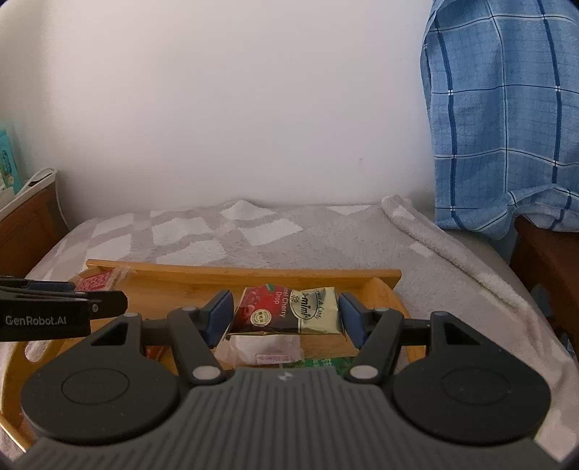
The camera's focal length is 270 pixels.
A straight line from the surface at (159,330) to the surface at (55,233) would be 63.4 centimetres long.
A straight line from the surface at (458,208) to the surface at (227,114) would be 43.2 centimetres long.
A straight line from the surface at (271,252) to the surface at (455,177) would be 32.8 centimetres long.
